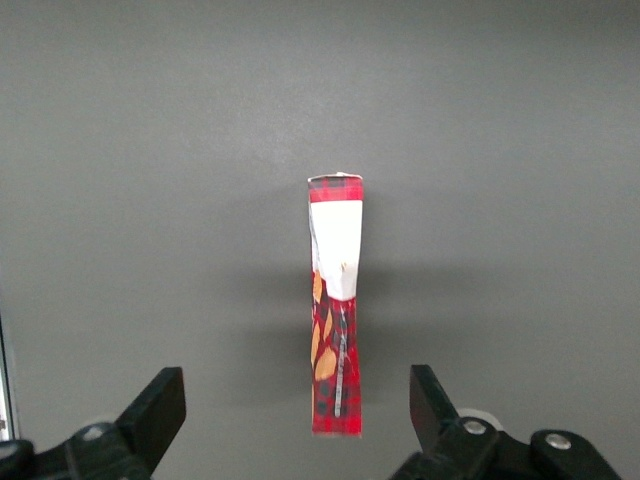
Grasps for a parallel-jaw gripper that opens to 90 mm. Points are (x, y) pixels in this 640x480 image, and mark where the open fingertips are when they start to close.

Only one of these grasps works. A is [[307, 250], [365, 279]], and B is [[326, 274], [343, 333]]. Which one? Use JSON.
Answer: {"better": "A", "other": "too_narrow"}

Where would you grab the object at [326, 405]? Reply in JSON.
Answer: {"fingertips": [[303, 304], [366, 304]]}

